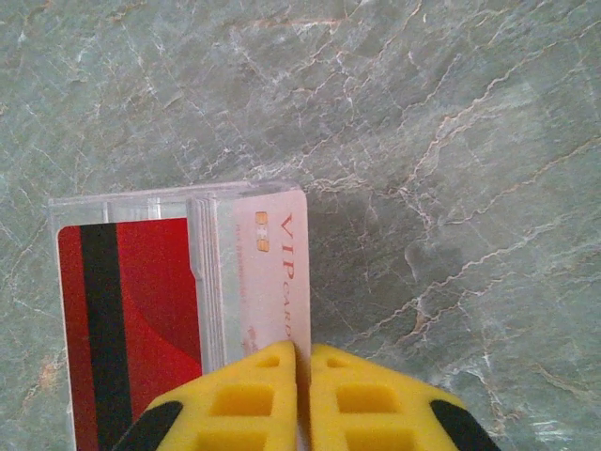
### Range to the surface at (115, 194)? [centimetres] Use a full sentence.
The surface at (115, 194) lies at roughly 17.8 centimetres from the camera.

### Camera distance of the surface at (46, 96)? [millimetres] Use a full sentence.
Measured from the camera, the surface at (46, 96) is 185 millimetres away.

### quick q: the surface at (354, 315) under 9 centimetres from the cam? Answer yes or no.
No

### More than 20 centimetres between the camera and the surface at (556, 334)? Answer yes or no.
No

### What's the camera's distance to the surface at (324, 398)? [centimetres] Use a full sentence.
Relative to the camera, the surface at (324, 398) sits at a depth of 6.5 centimetres.

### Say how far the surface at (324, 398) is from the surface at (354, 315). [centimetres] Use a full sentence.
Taking depth into account, the surface at (324, 398) and the surface at (354, 315) are 8.8 centimetres apart.

